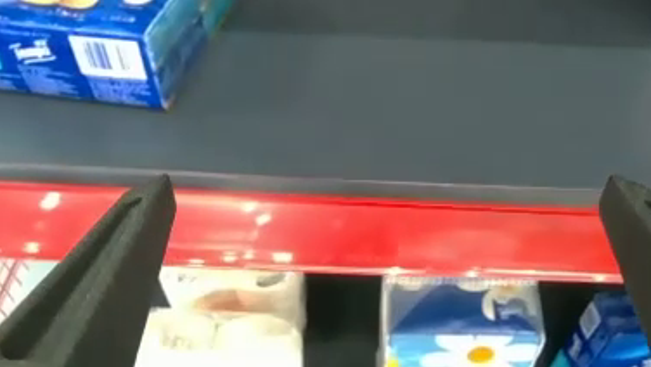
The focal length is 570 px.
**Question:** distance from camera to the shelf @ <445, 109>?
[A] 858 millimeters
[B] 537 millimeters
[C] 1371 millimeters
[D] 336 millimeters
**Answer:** [D] 336 millimeters

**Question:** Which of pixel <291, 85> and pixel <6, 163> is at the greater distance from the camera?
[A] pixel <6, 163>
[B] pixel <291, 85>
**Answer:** [B] pixel <291, 85>

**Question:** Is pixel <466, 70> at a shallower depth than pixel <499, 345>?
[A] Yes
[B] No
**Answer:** [A] Yes

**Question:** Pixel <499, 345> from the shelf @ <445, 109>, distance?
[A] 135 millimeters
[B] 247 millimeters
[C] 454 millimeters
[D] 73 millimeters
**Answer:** [B] 247 millimeters

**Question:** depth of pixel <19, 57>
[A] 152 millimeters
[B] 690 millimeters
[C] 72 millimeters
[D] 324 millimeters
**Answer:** [D] 324 millimeters

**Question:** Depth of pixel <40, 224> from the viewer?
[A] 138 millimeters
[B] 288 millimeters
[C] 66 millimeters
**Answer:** [B] 288 millimeters

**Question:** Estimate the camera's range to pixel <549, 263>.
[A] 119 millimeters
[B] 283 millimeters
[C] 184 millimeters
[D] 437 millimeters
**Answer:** [B] 283 millimeters

